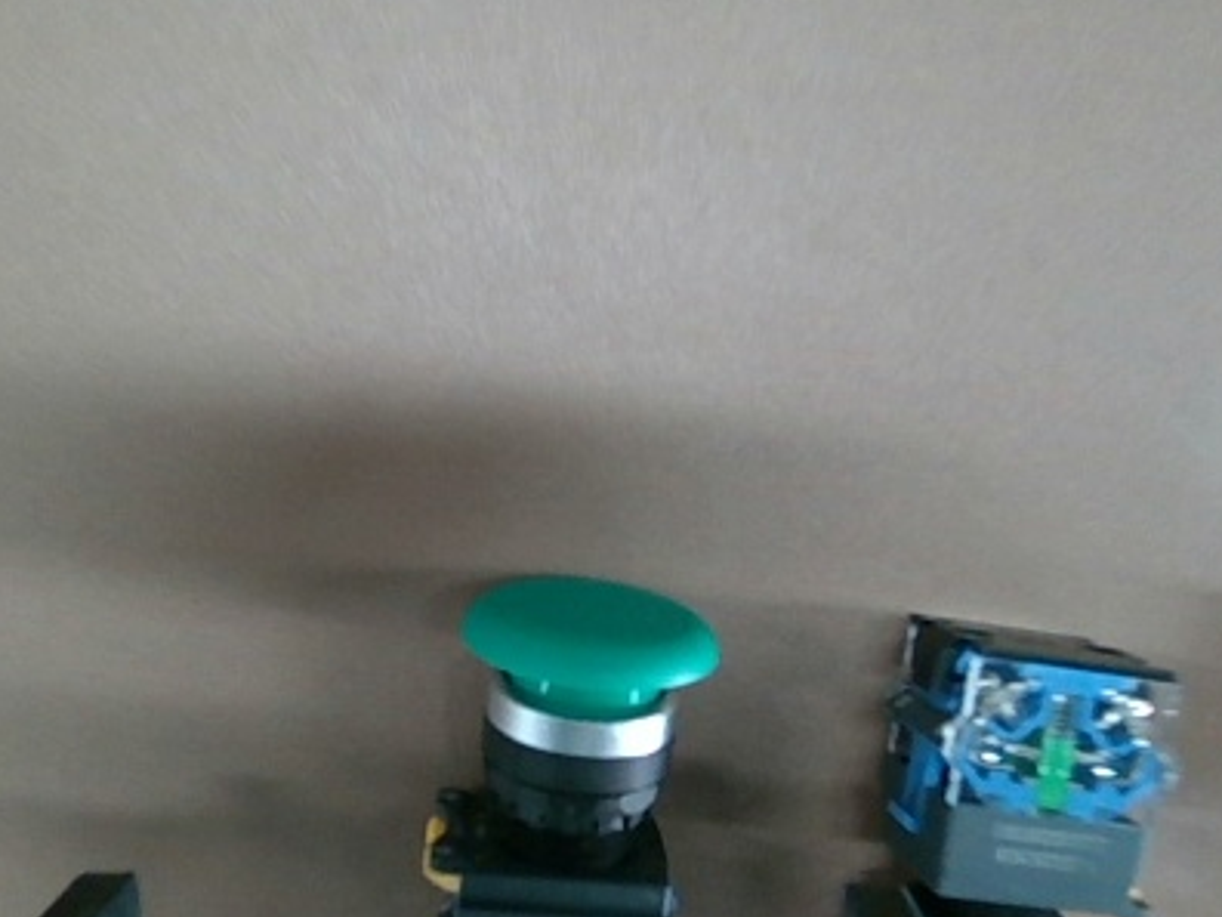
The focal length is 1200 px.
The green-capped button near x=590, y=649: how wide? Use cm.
3.6 cm
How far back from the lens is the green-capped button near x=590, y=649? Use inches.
6.8 in
